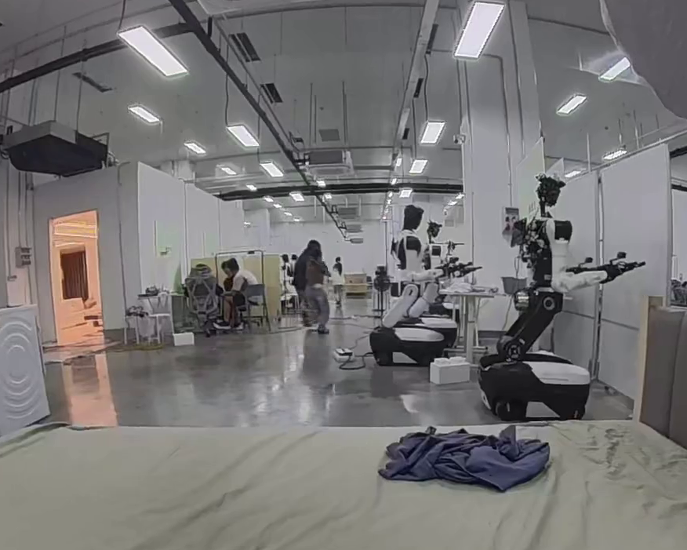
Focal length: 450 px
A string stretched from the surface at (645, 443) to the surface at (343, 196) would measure 7.6 metres.
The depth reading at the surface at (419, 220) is 4.4 metres.
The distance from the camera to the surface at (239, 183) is 8.4 metres.
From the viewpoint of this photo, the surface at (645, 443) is 0.9 metres away.
